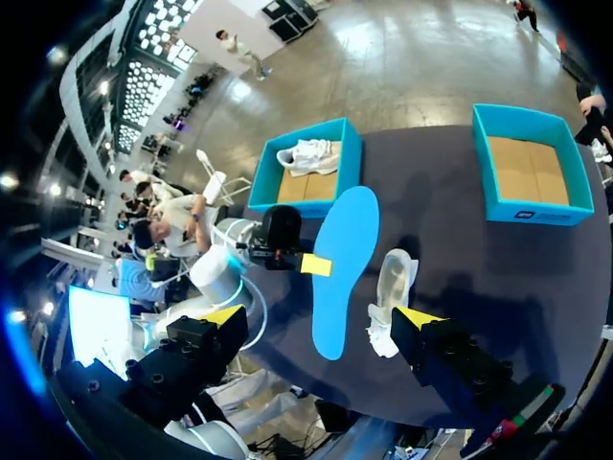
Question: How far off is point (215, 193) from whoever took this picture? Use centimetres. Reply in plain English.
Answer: Estimated at 195.9 cm.

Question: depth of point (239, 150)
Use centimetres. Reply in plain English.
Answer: Maybe 275.8 cm.

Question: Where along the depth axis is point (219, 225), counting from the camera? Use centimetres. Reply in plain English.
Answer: Approximately 47.6 cm.

